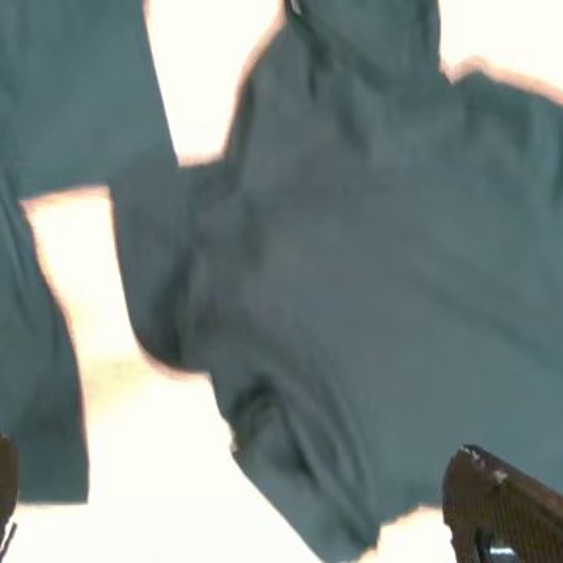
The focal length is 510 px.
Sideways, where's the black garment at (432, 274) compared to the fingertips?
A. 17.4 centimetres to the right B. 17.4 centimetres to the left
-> A.
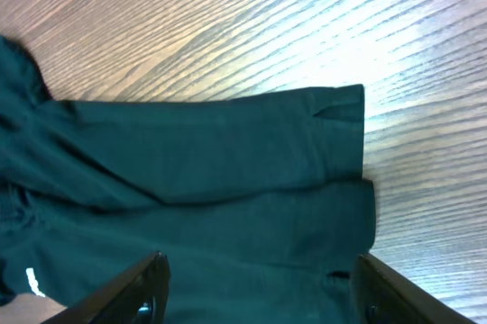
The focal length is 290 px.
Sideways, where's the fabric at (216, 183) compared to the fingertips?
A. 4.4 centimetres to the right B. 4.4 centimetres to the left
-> B.
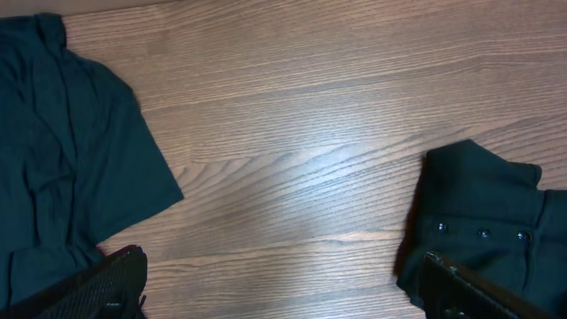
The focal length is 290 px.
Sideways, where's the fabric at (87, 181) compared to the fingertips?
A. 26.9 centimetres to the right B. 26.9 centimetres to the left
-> B.
